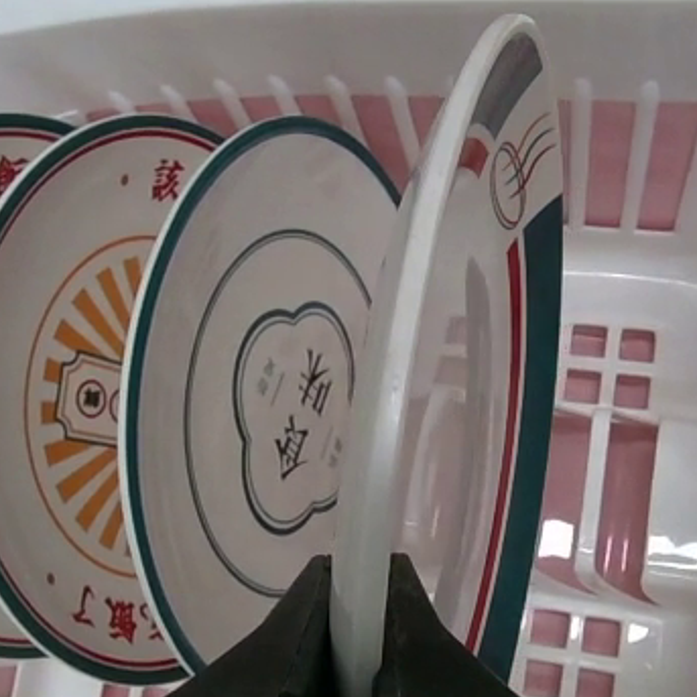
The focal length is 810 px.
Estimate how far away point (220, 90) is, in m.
0.272
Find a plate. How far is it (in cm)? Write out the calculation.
Location: (55, 265)
Endpoints: (54, 656), (90, 127)
Size in pixels = √((90 − 54)² + (656 − 127)²) = 530 px
True size ≈ 14.3 cm
Distance = focal length × true size ÷ size in pixels = 810 × 14.3 ÷ 530 = 21.9 cm
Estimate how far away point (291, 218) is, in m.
0.239
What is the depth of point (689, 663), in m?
0.292
